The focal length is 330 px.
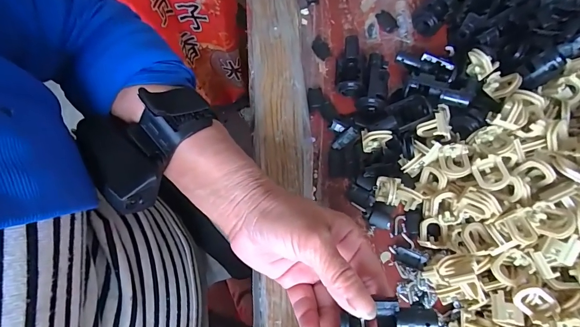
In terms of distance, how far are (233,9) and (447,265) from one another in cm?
71.0

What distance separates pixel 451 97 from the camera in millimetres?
275

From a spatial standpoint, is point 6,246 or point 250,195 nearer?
point 6,246

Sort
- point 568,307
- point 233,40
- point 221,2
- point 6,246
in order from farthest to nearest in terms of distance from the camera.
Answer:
point 233,40
point 221,2
point 568,307
point 6,246

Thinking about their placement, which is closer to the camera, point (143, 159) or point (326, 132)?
point (143, 159)

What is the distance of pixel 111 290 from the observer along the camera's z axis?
0.236 metres

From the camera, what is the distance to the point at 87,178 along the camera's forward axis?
0.194m

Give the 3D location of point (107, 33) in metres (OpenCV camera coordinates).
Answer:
(-0.122, -0.087, 0.222)

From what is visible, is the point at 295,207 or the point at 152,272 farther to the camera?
the point at 152,272

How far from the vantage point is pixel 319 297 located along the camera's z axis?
0.733ft

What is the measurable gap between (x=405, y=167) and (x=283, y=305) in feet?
0.478

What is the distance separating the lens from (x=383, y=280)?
0.211 m

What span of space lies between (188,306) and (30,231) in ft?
0.545

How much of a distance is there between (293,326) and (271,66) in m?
0.214

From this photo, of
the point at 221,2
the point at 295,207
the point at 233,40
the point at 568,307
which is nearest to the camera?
the point at 295,207

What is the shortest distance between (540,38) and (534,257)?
187mm

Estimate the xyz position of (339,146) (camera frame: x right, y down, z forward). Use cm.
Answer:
(4.4, -1.5, 29.2)

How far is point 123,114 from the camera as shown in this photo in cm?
22.9

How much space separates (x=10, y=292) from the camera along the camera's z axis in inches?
5.40

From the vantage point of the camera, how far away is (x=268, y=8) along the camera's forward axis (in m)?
0.302

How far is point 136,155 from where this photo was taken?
0.213m

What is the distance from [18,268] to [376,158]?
242mm

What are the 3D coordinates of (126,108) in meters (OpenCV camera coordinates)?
(-0.112, -0.038, 0.227)
